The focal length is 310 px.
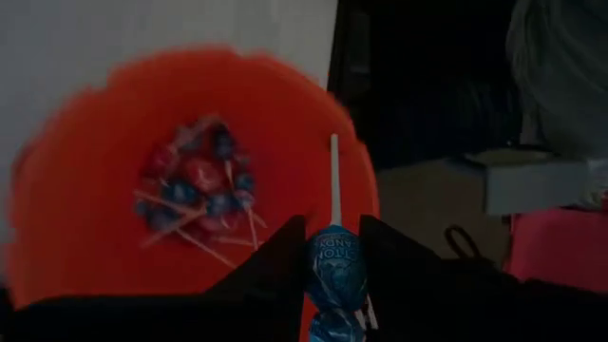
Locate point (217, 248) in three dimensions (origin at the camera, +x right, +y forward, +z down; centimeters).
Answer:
(-8.4, 28.7, 7.0)

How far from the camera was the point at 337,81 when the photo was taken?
1.075ft

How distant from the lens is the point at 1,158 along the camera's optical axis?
227 millimetres

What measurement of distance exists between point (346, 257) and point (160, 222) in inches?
8.12

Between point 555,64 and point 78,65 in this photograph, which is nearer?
point 78,65

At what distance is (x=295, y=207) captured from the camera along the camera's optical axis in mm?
275

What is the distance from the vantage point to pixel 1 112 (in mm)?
223

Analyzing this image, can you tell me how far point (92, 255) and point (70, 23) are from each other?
175 millimetres

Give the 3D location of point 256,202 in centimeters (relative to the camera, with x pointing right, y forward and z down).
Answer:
(-4.5, 28.2, 2.7)

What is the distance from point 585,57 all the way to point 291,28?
0.42 metres

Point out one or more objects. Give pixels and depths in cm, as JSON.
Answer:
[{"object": "blue-wrapped lollipop", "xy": [332, 261], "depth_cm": 9.0}, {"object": "lollipop-filled orange bucket", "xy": [85, 190], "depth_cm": 17.9}]

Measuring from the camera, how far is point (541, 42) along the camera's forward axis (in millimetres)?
459

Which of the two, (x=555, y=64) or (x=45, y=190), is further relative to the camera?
(x=555, y=64)

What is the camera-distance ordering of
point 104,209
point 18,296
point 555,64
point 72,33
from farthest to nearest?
1. point 555,64
2. point 72,33
3. point 104,209
4. point 18,296

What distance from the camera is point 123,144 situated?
0.20 m

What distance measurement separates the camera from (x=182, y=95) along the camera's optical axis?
193mm

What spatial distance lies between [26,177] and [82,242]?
0.06 metres

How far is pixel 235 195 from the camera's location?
0.27 meters
